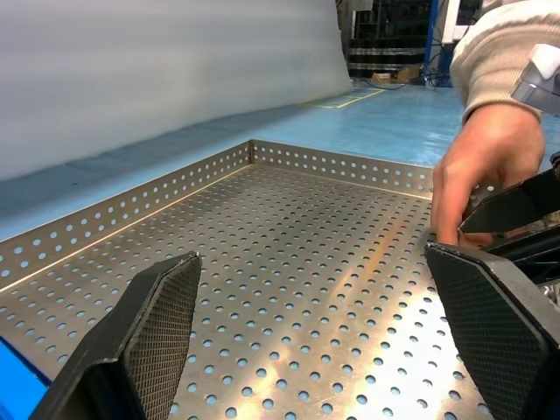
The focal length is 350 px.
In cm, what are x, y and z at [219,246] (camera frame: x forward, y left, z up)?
(32.5, 6.2, -3.2)

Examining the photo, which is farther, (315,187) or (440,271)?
(315,187)

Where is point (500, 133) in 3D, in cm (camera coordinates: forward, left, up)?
(27.7, -17.6, 6.5)

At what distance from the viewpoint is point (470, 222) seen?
27.4 centimetres

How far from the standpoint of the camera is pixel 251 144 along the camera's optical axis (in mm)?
512

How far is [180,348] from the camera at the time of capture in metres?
0.09

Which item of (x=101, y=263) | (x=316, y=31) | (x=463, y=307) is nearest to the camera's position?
(x=463, y=307)

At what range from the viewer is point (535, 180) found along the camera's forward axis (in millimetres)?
234

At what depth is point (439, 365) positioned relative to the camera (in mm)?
210

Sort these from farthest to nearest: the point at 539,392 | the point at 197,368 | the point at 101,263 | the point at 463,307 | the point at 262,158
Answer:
the point at 262,158 → the point at 101,263 → the point at 197,368 → the point at 463,307 → the point at 539,392

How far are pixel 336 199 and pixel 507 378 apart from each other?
346 mm

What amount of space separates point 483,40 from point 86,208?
0.41 m

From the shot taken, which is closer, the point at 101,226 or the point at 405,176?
the point at 101,226

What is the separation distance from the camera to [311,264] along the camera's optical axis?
0.30 meters

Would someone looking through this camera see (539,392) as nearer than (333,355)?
Yes

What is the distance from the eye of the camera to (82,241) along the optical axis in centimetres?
32.9

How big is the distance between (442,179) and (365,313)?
0.481ft

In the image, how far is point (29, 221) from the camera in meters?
0.39

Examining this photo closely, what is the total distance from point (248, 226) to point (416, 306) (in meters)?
0.18

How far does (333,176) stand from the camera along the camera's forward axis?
46.3cm

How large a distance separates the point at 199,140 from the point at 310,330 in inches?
19.03

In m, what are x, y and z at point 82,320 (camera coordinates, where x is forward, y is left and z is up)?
(0.246, 0.148, -0.079)

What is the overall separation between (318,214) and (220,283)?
0.470 feet
